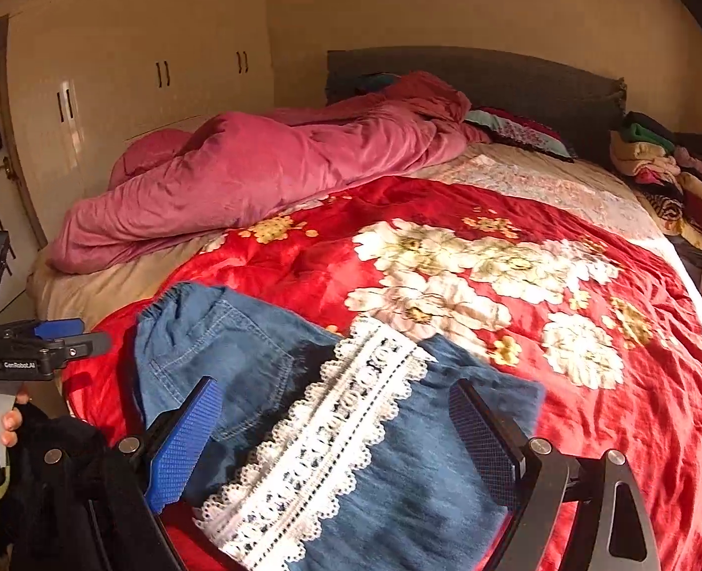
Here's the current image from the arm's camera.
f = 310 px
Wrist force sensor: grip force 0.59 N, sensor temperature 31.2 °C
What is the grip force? The grip force is 0.59 N.
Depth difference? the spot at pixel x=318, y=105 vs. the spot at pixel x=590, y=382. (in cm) 211.3 cm.
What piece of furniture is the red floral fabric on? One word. Bed
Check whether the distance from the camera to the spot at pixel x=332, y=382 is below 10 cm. No.
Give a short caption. Gripper reaching toward denim garment
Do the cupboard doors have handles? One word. Yes
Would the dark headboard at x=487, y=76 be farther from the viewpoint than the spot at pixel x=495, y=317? Yes.
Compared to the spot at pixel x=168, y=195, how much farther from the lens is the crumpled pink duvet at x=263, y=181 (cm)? 7.5 cm.
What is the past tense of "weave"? Wove
